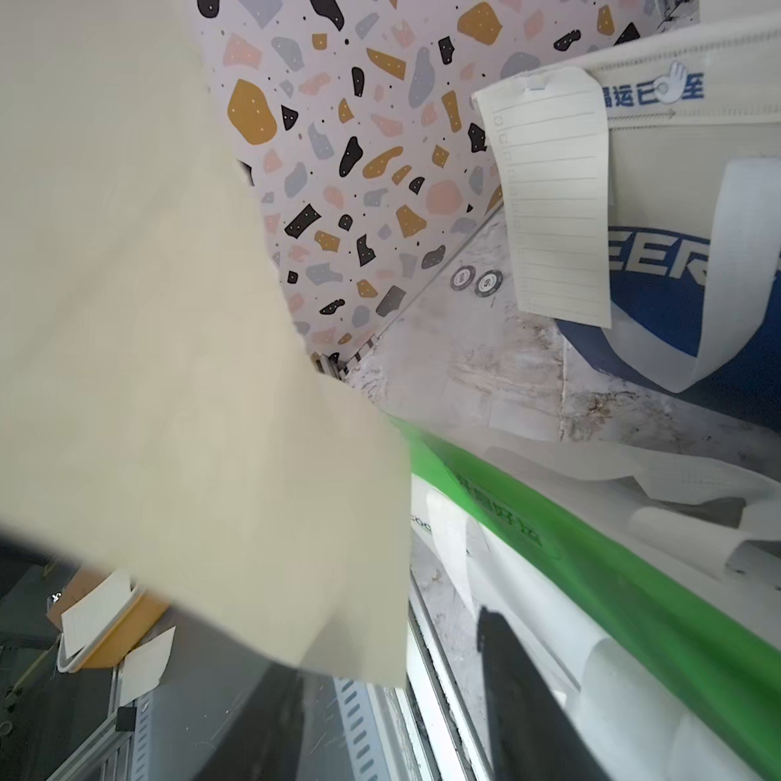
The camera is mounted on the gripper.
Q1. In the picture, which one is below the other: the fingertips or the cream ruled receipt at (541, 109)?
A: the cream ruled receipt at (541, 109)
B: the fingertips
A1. B

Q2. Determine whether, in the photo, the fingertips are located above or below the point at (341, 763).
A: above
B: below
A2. A

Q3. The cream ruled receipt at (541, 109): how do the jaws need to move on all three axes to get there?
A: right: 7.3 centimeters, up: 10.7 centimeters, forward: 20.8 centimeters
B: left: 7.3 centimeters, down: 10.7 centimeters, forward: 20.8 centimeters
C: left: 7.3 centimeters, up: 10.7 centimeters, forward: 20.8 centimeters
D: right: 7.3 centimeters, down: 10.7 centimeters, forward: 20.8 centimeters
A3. A

